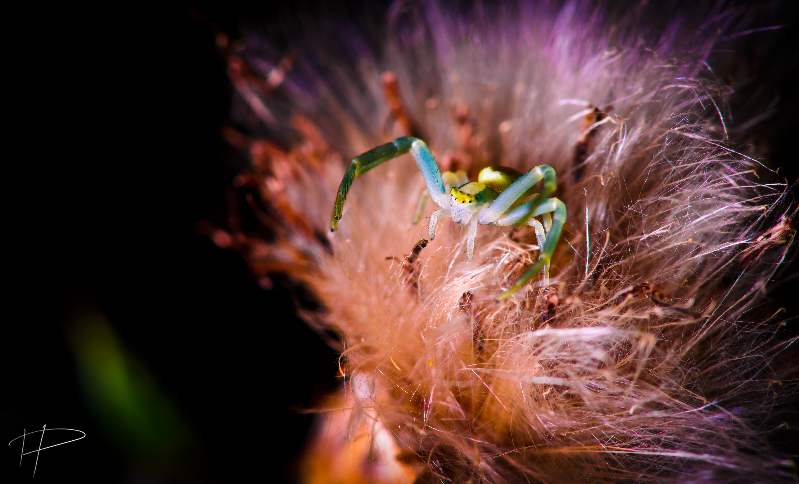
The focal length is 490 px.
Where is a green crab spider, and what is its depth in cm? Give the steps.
Position in the image: (474, 199)
Opposite edges: (351, 164), (562, 226)
Apparent size = √((562 - 351)² + (226 - 164)²) = 220 px
Physical size ≈ 1.4 cm
Distance from the camera = focal length × physical size / apparent size = 490 × 1.4 / 220 = 3.1 cm
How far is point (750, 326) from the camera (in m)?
0.036
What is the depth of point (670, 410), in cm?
3.3
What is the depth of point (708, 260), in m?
0.035
